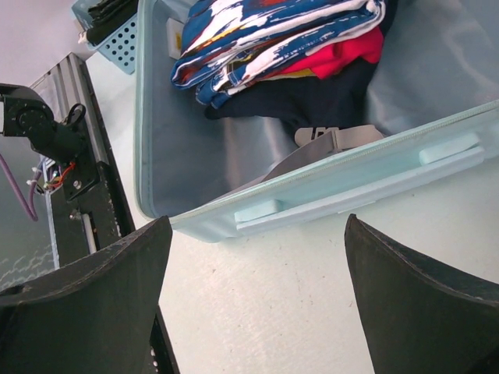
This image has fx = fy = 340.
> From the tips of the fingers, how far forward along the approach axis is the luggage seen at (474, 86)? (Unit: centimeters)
23.2
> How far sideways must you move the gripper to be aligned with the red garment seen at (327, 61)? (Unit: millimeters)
right 79
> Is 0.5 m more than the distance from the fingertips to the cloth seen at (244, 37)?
Yes.
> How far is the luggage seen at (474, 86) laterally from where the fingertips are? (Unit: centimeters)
right 23.5
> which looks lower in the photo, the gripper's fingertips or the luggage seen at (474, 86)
The gripper's fingertips.
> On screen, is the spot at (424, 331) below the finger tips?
Yes.
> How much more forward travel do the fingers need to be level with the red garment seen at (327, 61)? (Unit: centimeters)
27.1
